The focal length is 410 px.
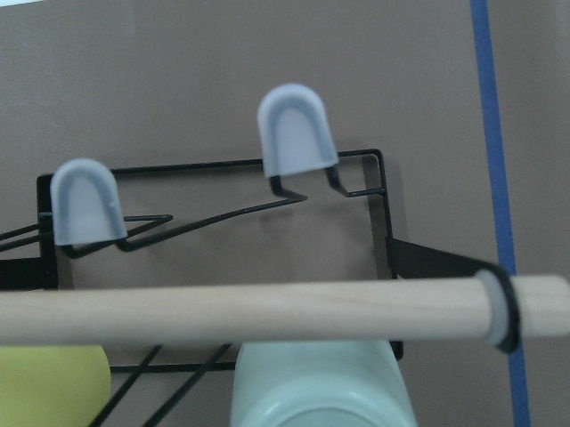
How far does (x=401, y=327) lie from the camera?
93mm

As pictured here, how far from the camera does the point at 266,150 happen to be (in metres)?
0.12

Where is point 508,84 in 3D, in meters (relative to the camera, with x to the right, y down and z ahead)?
(0.143, -0.083, 0.264)

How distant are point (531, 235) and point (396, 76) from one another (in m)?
0.13

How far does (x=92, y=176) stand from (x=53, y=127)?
204 millimetres

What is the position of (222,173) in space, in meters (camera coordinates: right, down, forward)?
(-0.042, -0.028, 0.278)

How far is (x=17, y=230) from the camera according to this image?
0.927 ft

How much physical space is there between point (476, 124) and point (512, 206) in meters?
0.06

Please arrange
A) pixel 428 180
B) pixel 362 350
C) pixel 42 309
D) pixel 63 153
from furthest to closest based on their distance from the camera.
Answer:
pixel 63 153 > pixel 428 180 > pixel 362 350 > pixel 42 309

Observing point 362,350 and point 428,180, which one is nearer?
point 362,350

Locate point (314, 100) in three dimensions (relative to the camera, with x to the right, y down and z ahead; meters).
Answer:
(0.008, -0.032, 0.116)

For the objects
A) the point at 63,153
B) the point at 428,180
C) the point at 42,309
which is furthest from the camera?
the point at 63,153

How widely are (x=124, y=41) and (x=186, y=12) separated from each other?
0.05m

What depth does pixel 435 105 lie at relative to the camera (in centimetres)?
26.7

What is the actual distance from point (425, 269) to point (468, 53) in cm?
17.9

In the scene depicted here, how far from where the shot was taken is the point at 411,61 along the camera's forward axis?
269 mm

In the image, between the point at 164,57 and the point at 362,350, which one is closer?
the point at 362,350

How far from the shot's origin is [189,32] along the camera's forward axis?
28.1cm

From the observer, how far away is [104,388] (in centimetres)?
19.7

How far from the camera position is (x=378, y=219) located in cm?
26.9

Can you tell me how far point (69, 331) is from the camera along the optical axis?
0.10m

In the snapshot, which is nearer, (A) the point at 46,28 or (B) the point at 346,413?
(B) the point at 346,413

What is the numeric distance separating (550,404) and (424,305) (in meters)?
0.24
